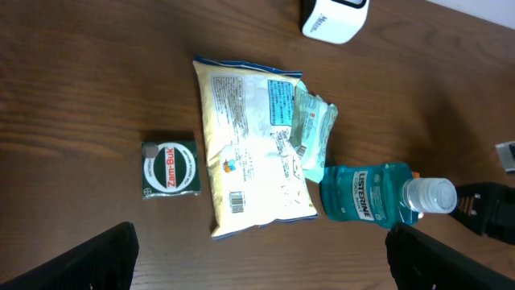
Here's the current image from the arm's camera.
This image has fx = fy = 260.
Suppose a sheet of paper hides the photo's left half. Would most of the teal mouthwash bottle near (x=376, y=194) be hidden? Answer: no
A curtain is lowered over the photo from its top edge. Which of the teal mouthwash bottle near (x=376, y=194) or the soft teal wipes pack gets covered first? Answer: the soft teal wipes pack
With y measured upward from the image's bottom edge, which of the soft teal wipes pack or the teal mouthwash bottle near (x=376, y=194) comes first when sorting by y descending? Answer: the soft teal wipes pack
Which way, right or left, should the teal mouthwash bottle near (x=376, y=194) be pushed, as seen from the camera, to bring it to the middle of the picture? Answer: left
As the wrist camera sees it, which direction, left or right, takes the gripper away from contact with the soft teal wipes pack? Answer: left
